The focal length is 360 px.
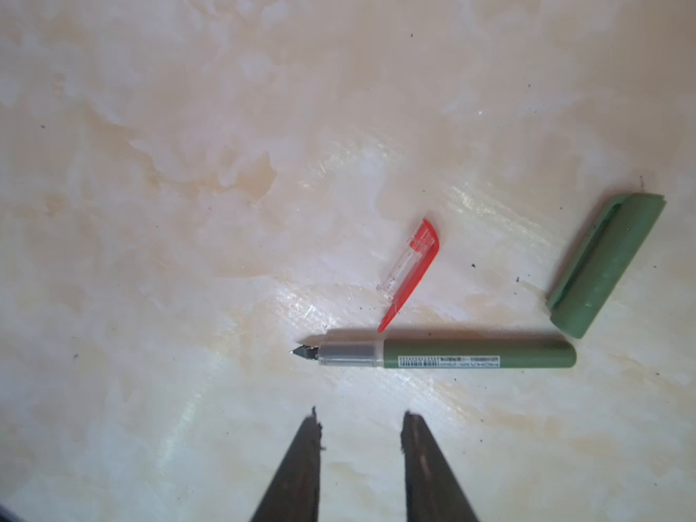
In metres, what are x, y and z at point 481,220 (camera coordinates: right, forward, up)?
(0.057, 0.147, 0.016)

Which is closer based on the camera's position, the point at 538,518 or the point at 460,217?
the point at 460,217

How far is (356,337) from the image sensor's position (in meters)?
0.17

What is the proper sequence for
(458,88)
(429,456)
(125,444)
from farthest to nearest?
(125,444) > (458,88) > (429,456)

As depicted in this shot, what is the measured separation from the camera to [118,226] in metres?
0.18

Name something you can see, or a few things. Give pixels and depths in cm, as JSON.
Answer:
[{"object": "green pen", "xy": [447, 356], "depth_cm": 15.7}, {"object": "slanted red cap", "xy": [409, 271], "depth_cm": 15.9}]

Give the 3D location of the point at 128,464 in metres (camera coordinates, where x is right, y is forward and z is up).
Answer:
(-0.129, 0.225, -0.111)

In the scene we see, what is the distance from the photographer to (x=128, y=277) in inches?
7.51

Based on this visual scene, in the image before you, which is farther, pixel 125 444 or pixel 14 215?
pixel 125 444

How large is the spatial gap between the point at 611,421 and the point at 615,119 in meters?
0.12

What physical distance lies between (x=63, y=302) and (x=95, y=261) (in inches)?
1.32

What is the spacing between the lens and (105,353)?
20.7 centimetres

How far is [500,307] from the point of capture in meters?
0.15

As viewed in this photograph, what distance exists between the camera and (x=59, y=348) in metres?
0.21

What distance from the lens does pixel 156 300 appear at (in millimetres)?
191

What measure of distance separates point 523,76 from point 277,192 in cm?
11.1

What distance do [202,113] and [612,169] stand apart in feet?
0.57

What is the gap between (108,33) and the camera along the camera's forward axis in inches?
6.26
